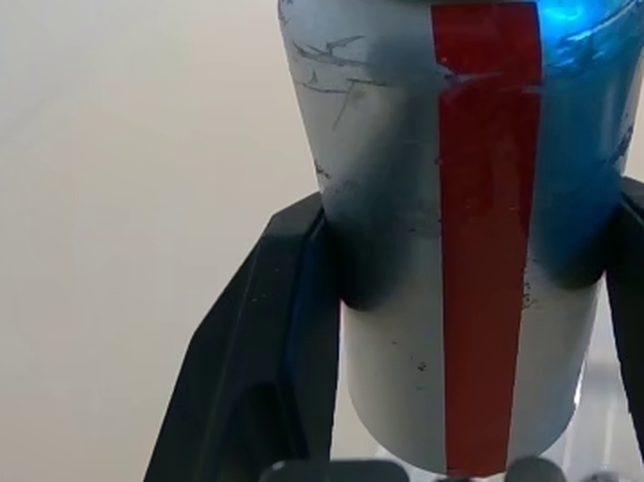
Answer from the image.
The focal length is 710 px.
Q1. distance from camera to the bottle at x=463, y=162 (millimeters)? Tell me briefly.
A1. The bottle at x=463, y=162 lies at roughly 85mm from the camera.

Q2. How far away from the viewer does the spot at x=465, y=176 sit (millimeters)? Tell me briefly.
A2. The scene depth at the spot at x=465, y=176 is 87mm.

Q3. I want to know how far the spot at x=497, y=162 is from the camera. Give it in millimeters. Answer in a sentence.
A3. The distance between the lens and the spot at x=497, y=162 is 84mm.

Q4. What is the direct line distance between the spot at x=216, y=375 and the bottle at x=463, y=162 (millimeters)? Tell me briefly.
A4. Straight-line distance, the spot at x=216, y=375 to the bottle at x=463, y=162: 38mm.

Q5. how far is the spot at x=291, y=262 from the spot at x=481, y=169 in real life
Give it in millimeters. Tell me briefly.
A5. Straight-line distance, the spot at x=481, y=169 to the spot at x=291, y=262: 29mm.

